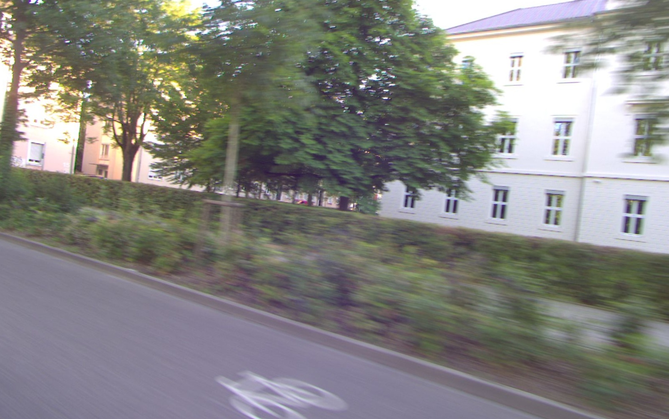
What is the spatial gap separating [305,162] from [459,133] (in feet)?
20.4

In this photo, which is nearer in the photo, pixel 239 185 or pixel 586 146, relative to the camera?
pixel 586 146

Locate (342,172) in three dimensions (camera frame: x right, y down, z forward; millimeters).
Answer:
(289, -1263, 14554)

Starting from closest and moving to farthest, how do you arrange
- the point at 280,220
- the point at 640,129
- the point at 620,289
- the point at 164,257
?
the point at 640,129
the point at 164,257
the point at 620,289
the point at 280,220

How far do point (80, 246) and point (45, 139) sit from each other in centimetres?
3639

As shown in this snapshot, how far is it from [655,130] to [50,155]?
148 feet

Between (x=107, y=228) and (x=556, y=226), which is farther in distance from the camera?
(x=556, y=226)

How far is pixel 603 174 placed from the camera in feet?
71.7

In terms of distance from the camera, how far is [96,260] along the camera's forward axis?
24.7ft

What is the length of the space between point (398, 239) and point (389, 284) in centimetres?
577

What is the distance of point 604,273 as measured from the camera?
8.66m

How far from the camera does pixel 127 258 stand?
7.98m

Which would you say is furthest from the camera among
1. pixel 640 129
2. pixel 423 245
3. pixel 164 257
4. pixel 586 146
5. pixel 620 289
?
pixel 586 146

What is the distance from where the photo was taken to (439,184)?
52.4 ft

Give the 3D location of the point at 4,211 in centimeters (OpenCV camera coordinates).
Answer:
(-819, 5, 1035)

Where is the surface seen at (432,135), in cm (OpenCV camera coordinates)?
(373, -271, 1562)

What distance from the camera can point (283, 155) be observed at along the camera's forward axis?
1407 cm

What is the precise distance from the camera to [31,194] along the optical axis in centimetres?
1201

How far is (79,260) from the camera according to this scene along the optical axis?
7610 mm

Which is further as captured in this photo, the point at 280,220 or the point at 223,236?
the point at 280,220

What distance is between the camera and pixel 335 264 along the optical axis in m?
5.88

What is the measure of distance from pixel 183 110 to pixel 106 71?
8509 mm

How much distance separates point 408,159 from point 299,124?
421 cm
